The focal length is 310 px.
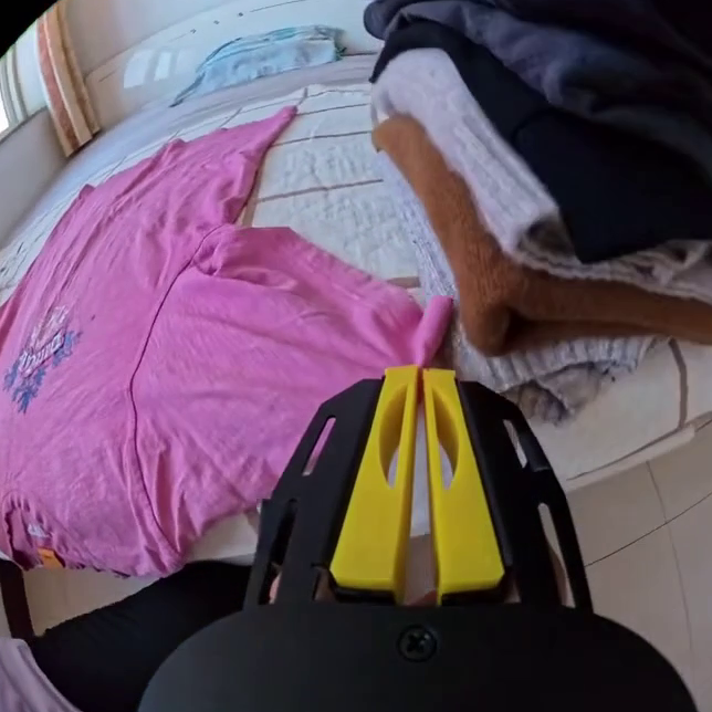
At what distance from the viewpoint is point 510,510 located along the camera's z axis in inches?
2.34

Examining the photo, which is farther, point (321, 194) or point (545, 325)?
point (321, 194)

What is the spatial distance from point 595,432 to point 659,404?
0.07 meters

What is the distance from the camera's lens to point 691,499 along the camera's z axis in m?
0.48

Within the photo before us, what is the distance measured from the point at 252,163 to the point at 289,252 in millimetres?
239

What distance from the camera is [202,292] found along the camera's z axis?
0.24 meters

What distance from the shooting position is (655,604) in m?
0.37

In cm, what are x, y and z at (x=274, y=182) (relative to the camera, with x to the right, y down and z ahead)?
(-10.6, -21.2, 35.6)

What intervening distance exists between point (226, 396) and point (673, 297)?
287 millimetres

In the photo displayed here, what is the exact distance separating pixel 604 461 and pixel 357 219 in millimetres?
296

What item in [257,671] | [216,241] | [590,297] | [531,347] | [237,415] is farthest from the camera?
[216,241]

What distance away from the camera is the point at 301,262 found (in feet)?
0.80

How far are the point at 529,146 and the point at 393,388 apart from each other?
0.10 metres

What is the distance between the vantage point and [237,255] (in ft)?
0.82

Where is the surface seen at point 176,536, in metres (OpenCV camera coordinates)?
(-0.132, 0.115, 0.177)

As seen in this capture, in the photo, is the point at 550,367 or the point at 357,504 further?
the point at 550,367

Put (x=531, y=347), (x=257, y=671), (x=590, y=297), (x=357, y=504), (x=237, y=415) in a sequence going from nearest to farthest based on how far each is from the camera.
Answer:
(x=257, y=671)
(x=357, y=504)
(x=590, y=297)
(x=531, y=347)
(x=237, y=415)

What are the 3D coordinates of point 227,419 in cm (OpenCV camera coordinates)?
(-8.9, 4.0, 20.3)

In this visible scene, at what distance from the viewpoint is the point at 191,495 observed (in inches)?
7.24

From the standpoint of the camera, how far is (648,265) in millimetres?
103

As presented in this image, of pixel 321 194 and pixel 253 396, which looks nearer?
pixel 253 396

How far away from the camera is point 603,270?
0.11 meters

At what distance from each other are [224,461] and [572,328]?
0.714ft
